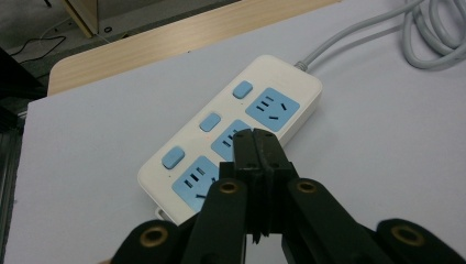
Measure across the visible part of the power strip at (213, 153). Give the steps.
Actual size ~ 16.3 cm
Opposite edges: (158, 206), (301, 72)
Size in pixels = sqrt((301 - 158)**2 + (206 - 72)**2) = 196 px
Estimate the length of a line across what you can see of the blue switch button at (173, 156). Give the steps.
Actual size ~ 1.8 cm
Opposite edges: (164, 166), (181, 148)
Size in pixels = sqrt((181 - 164)**2 + (166 - 148)**2) = 25 px
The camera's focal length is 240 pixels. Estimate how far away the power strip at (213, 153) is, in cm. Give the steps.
Depth = focal length * actual size / size in pixels = 240 * 16.3 / 196 = 20.0 cm
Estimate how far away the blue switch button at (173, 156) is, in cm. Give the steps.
Depth = focal length * actual size / size in pixels = 240 * 1.8 / 25 = 17.3 cm
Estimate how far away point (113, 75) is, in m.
0.32
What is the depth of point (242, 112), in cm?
20.1
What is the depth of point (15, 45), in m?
1.49
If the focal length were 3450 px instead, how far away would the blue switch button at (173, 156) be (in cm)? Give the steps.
Depth = focal length * actual size / size in pixels = 3450 * 1.8 / 25 = 248.4 cm
